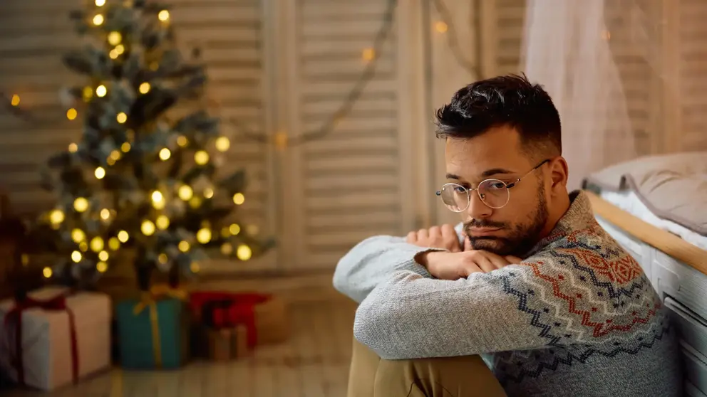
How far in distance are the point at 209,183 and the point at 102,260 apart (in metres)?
0.48

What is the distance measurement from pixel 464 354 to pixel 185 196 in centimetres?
181

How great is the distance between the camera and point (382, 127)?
3326mm

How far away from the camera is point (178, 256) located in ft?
8.82

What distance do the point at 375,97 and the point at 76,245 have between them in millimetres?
1409

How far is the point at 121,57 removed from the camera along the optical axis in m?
2.72

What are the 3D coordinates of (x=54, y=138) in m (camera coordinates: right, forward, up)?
(-1.27, 3.16, 0.26)

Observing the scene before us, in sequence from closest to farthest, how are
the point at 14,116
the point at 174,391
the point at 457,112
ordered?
the point at 457,112
the point at 174,391
the point at 14,116

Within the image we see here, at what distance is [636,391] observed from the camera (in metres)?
1.26

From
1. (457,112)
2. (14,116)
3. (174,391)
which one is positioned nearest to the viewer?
(457,112)

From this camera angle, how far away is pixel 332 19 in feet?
10.7

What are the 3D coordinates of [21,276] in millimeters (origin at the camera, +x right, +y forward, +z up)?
(-1239, 2787, -292)

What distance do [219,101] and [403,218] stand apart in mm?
966

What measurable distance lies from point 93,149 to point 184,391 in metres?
0.93

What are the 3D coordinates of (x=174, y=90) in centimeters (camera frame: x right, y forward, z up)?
(-67, 277, 40)

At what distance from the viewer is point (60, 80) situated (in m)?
3.13

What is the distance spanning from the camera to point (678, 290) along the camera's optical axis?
144 cm

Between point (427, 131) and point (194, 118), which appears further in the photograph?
point (427, 131)

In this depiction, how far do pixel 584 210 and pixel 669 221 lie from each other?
0.47m

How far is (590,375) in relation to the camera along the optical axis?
4.10 feet

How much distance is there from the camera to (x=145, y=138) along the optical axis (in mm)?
2703

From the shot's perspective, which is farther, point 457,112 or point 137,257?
point 137,257

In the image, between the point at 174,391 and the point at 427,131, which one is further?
the point at 427,131
